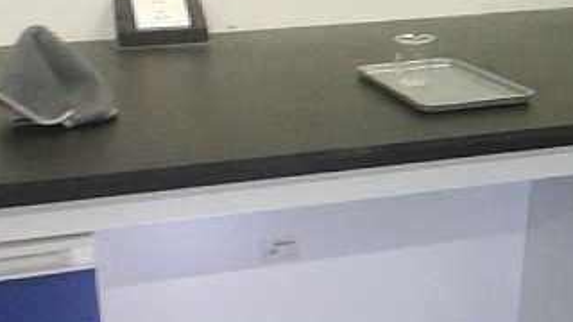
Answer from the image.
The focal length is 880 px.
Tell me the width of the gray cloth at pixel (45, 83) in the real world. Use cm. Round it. 11
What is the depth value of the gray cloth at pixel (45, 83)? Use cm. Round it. 98
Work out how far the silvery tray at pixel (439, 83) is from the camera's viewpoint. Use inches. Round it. 44
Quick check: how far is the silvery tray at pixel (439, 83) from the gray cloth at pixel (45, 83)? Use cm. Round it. 48
